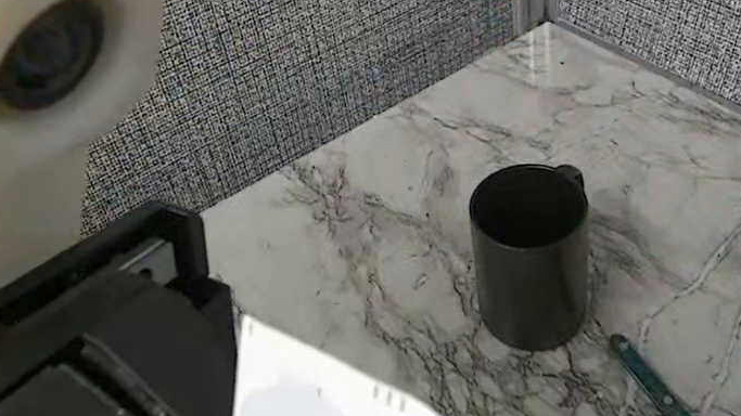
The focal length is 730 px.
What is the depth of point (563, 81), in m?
0.794
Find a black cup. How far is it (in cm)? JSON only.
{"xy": [531, 209], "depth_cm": 54.5}
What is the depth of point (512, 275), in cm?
49.0
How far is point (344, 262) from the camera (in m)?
0.633
